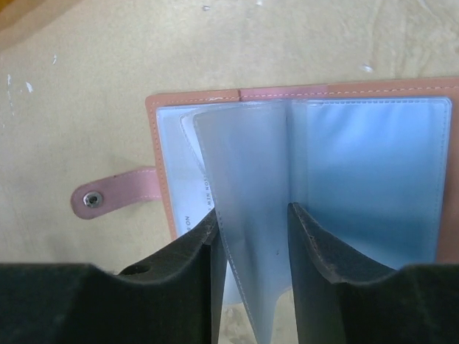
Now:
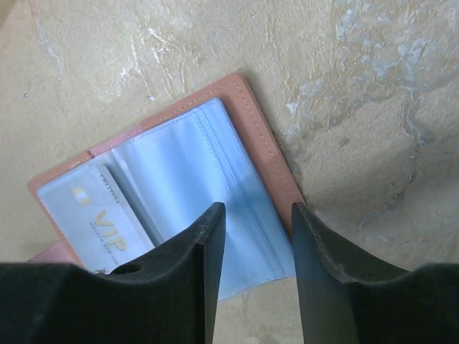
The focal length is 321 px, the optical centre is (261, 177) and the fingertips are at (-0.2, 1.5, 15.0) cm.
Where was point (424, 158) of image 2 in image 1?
out of view
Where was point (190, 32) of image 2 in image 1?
out of view
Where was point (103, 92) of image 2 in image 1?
[307, 39]
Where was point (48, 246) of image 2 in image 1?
[140, 168]
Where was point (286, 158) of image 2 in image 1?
out of view
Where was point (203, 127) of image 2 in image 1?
[411, 121]
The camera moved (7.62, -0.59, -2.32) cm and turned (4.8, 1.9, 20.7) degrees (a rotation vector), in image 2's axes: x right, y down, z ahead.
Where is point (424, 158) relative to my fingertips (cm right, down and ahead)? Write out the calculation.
Match in image 1: out of view, so can't triangulate
Depth ≈ 13.4 cm
Right of the camera = (x - centre x) · depth / focal length = (424 - 261) · 13.4 / 321 = 6.8 cm
Down from the camera = (y - centre y) · depth / focal length = (158 - 177) · 13.4 / 321 = -0.8 cm
From the fingertips = (right, down, depth) - fingertips = (6.8, -0.8, 13.4) - (-0.2, 1.5, 15.0) = (7.0, -2.3, -1.6) cm
Between the fingers? no
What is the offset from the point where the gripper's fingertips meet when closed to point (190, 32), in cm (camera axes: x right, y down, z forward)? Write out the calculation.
Match in image 1: out of view, so can't triangulate
Depth ≈ 14.0 cm
Right of the camera = (x - centre x) · depth / focal length = (190 - 261) · 14.0 / 321 = -3.1 cm
Down from the camera = (y - centre y) · depth / focal length = (32 - 177) · 14.0 / 321 = -6.3 cm
From the fingertips = (right, down, depth) - fingertips = (-3.1, -6.3, 14.0) - (-0.2, 1.5, 15.0) = (-2.9, -7.8, -1.0) cm
Between the fingers? no
